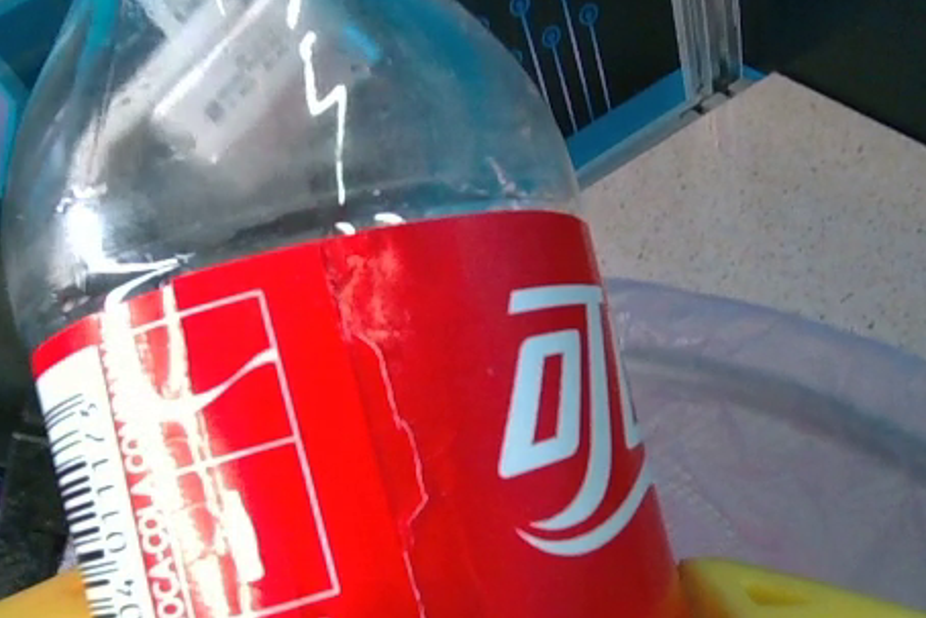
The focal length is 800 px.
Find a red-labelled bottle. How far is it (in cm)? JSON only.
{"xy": [362, 502], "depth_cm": 5.8}
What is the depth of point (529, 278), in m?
0.07
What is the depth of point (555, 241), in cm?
7.0
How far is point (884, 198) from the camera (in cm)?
53.5
